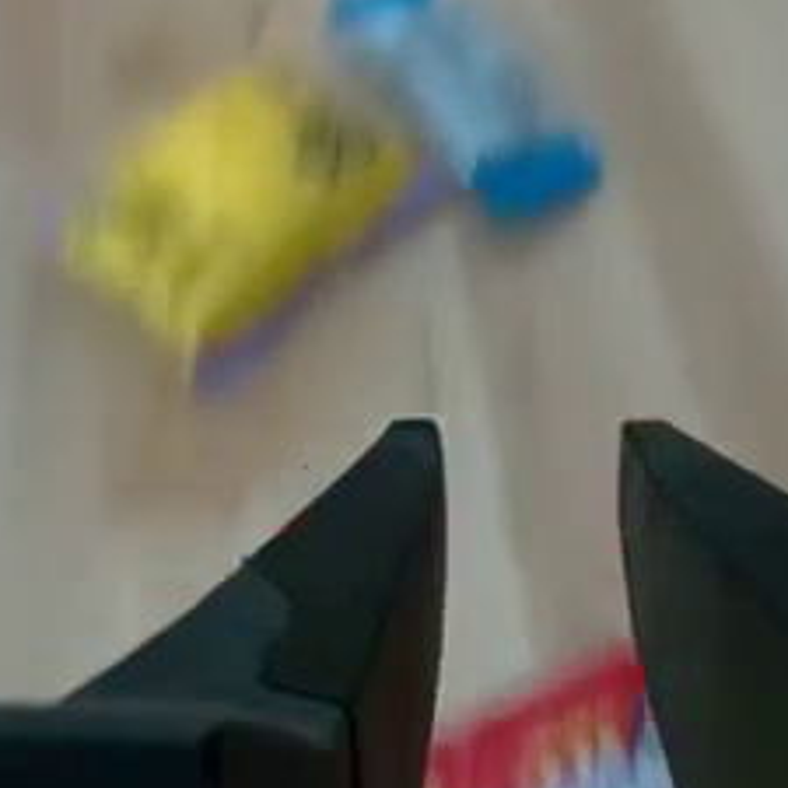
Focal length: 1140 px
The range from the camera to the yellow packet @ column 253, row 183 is 26.7 cm.
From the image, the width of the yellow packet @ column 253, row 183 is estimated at 7.2 cm.
